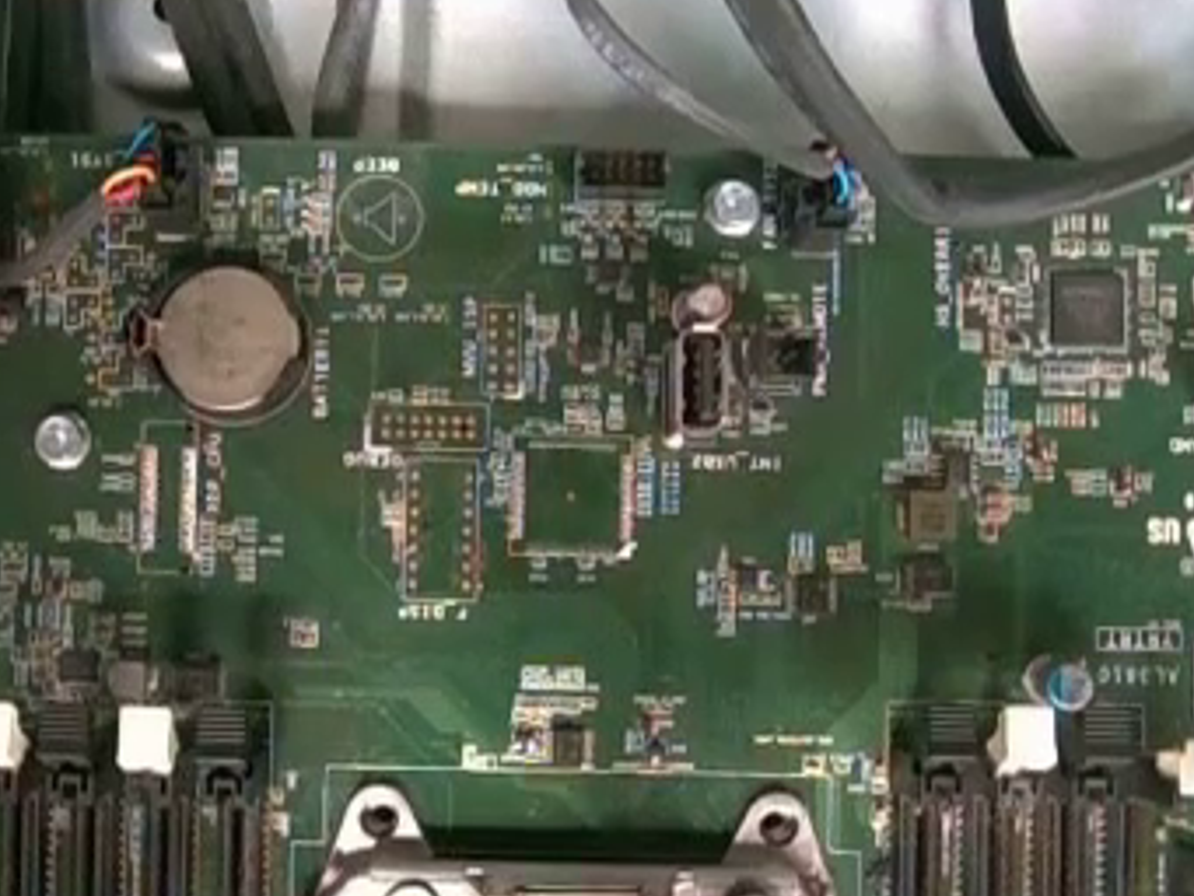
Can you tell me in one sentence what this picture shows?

It shows a close-up of a green circuit board with a coin battery, chips, connectors and memory slots, with grey and black cables running across the top.

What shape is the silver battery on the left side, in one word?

Round

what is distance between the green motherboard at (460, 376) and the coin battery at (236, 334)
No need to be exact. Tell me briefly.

Just about 32 millimetres.

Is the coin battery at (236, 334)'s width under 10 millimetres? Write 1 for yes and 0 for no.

0

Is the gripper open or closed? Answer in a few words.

Can't tell, no gripper visible

